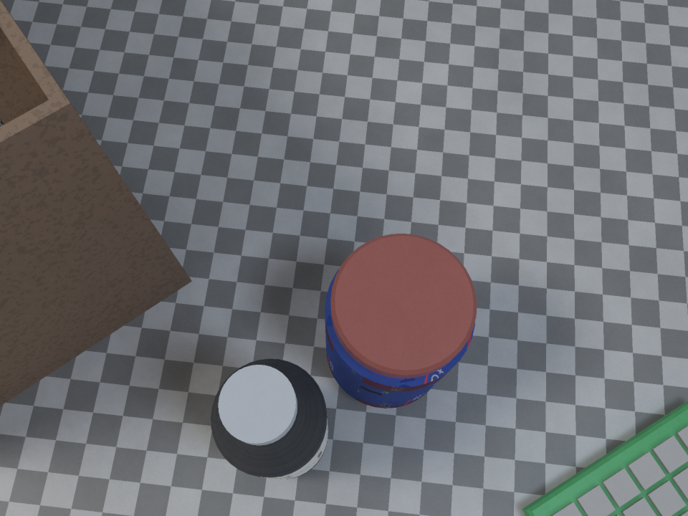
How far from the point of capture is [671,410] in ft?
1.388

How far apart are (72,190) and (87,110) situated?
234 mm

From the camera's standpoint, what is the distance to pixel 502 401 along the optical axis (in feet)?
1.388

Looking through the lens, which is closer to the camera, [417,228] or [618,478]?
[618,478]

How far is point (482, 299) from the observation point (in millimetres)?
445

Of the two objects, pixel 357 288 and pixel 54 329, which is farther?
pixel 54 329

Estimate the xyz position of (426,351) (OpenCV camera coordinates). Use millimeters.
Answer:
(39, 44, 310)

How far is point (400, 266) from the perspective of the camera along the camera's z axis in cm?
32.3

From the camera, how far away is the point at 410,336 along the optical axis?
1.024 feet

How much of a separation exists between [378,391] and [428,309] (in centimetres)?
6.2

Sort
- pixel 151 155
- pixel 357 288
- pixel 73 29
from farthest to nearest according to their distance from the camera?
1. pixel 73 29
2. pixel 151 155
3. pixel 357 288

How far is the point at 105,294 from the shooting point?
0.381m

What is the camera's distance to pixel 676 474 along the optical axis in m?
0.397

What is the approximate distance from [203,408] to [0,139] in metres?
0.234

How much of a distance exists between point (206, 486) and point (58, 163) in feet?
0.752

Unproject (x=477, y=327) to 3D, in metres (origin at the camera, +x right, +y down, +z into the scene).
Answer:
(0.089, 0.046, 0.439)

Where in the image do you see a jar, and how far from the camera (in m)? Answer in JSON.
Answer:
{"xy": [398, 319], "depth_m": 0.315}

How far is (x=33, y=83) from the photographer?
49.0 centimetres
